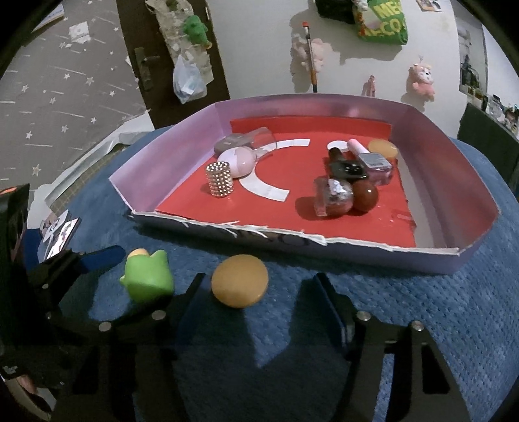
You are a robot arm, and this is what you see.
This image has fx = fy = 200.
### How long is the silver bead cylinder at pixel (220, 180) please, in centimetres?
3.9 centimetres

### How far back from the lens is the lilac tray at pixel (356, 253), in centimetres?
10.6 centimetres

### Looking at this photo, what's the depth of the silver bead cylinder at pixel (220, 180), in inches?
7.6 inches

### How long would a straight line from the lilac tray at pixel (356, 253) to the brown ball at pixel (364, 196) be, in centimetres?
5.9 centimetres

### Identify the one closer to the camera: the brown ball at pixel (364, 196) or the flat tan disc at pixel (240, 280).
The flat tan disc

